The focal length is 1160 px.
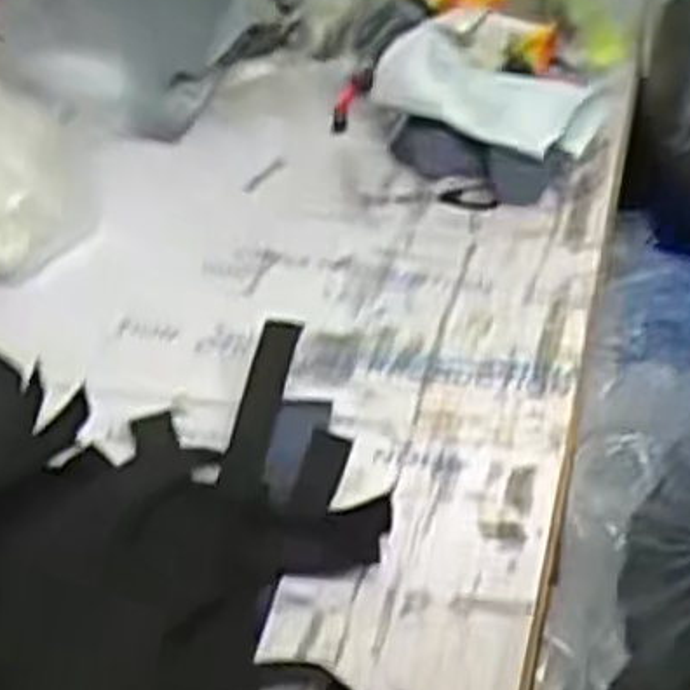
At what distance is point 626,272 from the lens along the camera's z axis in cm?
101.2

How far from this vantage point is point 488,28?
1007 millimetres

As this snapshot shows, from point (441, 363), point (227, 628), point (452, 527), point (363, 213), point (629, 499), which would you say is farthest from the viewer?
point (629, 499)

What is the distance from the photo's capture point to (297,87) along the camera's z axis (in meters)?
0.95

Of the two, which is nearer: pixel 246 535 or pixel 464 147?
pixel 246 535

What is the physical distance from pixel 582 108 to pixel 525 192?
7.4 centimetres

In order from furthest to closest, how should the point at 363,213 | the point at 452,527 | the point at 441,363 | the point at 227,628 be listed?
the point at 363,213 > the point at 441,363 > the point at 452,527 > the point at 227,628

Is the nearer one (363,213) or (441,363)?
(441,363)

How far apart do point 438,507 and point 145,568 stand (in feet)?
0.50

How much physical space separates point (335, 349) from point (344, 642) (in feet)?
0.77

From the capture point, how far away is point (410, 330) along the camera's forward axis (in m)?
0.72

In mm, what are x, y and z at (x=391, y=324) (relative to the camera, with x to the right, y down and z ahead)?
(29, -11, 720)

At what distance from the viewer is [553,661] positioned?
845 mm

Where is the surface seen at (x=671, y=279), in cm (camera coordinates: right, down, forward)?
(27.7, -5.5, 99.2)

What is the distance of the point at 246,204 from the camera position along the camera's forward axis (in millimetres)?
858

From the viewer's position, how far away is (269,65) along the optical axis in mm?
963

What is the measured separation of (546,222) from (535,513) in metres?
0.29

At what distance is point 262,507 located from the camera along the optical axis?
55.6 cm

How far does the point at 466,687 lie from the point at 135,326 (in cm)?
36.0

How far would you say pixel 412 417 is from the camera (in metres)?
0.65

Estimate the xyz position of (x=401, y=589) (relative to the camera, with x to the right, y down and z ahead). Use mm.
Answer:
(27, 116, 541)

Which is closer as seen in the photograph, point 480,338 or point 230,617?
point 230,617

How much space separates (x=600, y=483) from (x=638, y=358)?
12.2 centimetres
